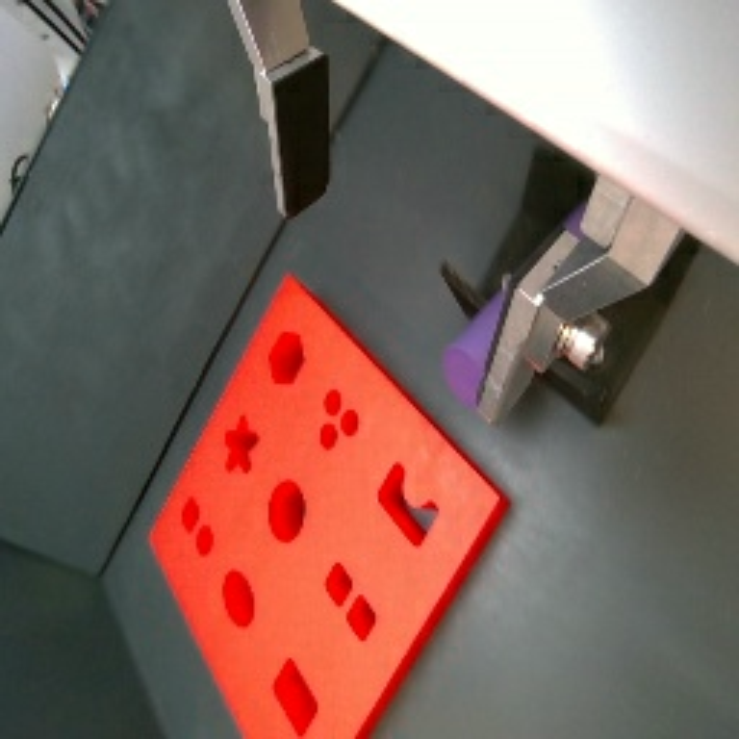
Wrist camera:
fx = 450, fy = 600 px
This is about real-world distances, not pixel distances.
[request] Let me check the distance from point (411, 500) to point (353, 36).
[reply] Around 0.347m, point to point.
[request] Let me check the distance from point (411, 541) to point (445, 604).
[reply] Around 0.051m, point to point.
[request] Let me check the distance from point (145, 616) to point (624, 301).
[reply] Around 0.498m, point to point.
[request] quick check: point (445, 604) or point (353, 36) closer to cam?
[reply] Should be point (445, 604).
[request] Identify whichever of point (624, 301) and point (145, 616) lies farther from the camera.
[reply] My answer is point (145, 616).
